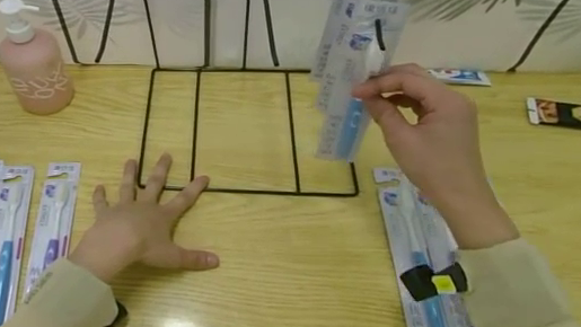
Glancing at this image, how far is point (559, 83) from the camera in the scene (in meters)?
0.783

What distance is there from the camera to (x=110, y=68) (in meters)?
0.713

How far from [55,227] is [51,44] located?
241 millimetres

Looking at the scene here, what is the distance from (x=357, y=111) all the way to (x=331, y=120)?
32 millimetres

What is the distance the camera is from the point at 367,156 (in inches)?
27.20

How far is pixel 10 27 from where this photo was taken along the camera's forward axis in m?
0.546

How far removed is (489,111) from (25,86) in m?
0.579

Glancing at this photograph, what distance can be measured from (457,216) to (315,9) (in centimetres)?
31.3

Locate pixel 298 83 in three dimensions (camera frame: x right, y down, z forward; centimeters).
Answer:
(1.2, -11.9, 74.5)

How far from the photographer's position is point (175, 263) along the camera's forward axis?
0.562 meters

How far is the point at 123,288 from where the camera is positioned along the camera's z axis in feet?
1.861

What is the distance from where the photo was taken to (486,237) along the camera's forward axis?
0.475 metres

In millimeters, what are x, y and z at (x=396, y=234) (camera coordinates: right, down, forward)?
(105, 80, 644)

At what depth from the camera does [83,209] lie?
59.9 centimetres

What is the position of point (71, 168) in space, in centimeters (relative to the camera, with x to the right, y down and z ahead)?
(-26.0, 1.2, 62.6)

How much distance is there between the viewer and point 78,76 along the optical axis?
71.0cm
